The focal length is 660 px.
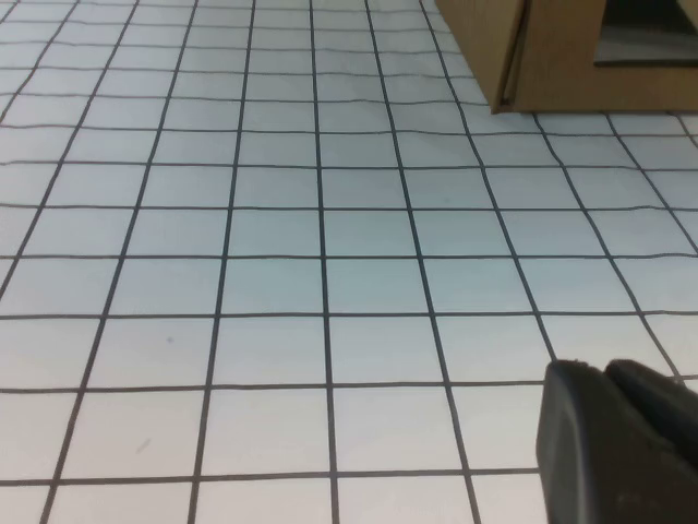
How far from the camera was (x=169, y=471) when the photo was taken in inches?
9.22

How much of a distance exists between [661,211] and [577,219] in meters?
0.049

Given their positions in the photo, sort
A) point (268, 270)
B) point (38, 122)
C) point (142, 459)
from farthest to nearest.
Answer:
point (38, 122)
point (268, 270)
point (142, 459)

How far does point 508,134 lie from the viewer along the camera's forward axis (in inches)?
16.47

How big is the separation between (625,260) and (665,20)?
0.604ft

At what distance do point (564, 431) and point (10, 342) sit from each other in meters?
0.243

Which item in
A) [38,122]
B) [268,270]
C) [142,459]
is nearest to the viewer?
[142,459]

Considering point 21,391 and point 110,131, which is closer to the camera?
point 21,391

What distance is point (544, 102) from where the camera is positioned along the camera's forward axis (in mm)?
425

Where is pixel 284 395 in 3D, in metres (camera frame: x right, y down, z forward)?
(-0.026, 0.050, 0.260)

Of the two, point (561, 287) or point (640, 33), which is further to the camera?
point (640, 33)

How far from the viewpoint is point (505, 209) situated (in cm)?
36.0

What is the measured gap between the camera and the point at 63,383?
0.852 feet

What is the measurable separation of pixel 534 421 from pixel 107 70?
1.192 ft

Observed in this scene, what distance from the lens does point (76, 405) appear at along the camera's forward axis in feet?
0.828

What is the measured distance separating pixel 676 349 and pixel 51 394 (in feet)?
0.847

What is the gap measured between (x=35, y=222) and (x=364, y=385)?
0.619ft

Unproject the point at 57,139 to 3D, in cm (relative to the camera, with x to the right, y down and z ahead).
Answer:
(-17.0, -7.5, 38.8)

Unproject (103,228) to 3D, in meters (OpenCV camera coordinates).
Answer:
(-0.123, -0.020, 0.331)

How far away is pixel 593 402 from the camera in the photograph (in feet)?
0.326

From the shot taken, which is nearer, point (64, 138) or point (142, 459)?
point (142, 459)

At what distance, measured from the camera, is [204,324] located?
0.286 m

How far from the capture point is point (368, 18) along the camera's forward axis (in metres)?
0.546
